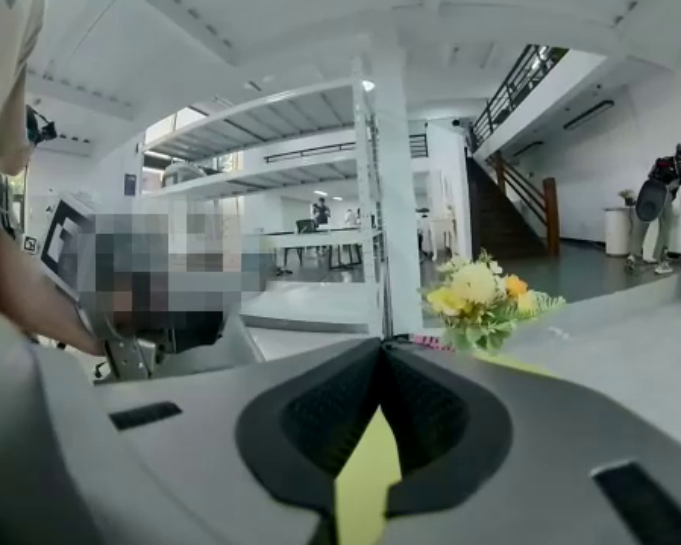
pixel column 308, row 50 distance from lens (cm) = 141
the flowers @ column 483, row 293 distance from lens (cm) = 29
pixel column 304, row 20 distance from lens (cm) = 126
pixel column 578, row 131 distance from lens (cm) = 221
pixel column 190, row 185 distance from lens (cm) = 140
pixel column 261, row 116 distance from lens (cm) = 130
